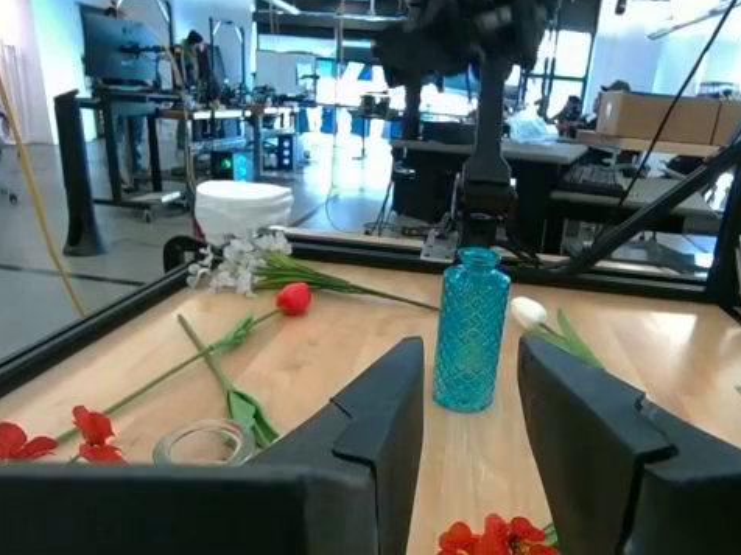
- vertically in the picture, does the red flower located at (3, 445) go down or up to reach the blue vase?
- Up.
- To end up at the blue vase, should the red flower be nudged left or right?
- Right.
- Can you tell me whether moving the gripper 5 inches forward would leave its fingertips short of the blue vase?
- Yes.
